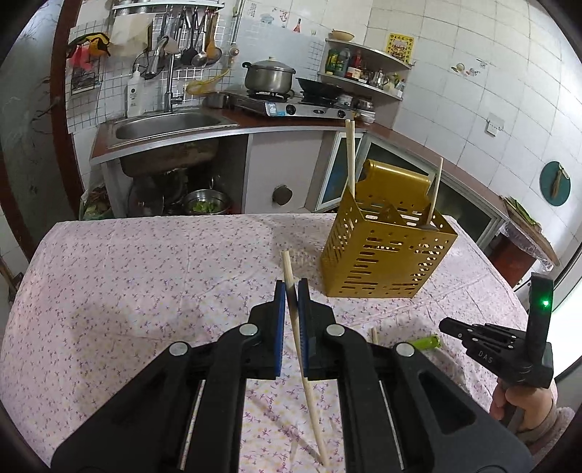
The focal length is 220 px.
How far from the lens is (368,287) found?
0.935 ft

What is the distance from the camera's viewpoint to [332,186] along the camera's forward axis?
1.512 meters

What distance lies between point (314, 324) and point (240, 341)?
29 mm

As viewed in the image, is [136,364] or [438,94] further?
[438,94]

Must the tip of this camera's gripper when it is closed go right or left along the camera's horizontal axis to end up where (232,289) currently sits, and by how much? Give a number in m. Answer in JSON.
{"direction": "left", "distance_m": 0.071}

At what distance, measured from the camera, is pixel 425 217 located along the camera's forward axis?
297 millimetres

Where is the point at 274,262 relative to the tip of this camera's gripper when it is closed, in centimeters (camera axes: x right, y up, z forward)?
(-2.2, -0.9, 18.9)

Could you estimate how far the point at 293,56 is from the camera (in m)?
1.257

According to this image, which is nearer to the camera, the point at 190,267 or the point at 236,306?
the point at 236,306

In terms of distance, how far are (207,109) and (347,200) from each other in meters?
1.082

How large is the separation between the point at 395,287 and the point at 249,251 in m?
0.219

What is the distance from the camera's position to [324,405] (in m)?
0.177

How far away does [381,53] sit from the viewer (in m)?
1.204

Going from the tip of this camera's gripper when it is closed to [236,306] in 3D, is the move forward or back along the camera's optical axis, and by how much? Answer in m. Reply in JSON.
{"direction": "forward", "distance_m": 0.121}

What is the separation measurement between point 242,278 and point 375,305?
18.9 cm

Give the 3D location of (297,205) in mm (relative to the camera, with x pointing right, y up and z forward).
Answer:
(45, 176, 1504)

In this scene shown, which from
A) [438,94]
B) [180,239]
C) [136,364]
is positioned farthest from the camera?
[438,94]

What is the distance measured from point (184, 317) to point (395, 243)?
0.837 ft

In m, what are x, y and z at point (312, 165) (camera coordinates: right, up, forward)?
(0.135, 0.408, 1.341)

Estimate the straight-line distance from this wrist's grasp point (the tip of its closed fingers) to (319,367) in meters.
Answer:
0.070

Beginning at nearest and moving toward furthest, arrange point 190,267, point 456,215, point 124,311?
point 124,311
point 190,267
point 456,215

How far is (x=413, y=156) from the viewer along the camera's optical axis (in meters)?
1.183

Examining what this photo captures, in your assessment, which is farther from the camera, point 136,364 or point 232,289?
point 232,289

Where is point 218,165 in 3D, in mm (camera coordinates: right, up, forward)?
(-376, 349, 1103)

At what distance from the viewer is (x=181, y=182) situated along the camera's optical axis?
1.008 meters

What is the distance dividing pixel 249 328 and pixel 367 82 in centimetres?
196.4

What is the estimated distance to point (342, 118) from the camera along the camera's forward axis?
48.56 inches
